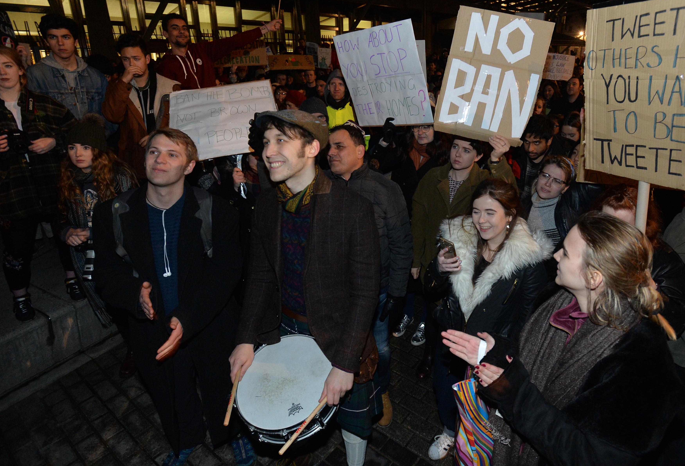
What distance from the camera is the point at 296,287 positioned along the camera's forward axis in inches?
100

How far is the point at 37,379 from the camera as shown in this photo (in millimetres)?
4172

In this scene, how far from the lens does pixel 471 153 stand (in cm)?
361

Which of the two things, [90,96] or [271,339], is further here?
[90,96]

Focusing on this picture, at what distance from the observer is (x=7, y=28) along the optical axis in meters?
4.37

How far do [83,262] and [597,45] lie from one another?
4.41m

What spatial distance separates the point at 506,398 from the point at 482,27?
2.76m

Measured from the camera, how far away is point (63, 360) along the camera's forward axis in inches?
174

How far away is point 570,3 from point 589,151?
30.1 metres

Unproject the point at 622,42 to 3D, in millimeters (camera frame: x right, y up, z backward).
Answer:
(1494, 1019, -2086)

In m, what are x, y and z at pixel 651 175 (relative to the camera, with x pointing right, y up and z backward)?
(1.63, 0.30, -2.07)

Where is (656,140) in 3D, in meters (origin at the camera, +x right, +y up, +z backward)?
(1.62, 0.48, -2.03)

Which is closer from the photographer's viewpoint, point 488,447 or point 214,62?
point 488,447

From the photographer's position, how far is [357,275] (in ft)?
7.75

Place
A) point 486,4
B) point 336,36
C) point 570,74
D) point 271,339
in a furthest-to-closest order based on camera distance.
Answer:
1. point 486,4
2. point 570,74
3. point 336,36
4. point 271,339

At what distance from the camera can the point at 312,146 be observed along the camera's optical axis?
93.3 inches

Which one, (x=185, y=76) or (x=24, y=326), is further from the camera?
(x=185, y=76)

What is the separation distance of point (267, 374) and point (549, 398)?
1.47m

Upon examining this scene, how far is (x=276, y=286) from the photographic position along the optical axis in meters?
2.64

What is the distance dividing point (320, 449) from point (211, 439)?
86 centimetres

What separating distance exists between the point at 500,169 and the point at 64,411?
177 inches

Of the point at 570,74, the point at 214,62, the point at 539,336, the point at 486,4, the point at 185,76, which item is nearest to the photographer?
the point at 539,336

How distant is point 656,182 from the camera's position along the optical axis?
205cm
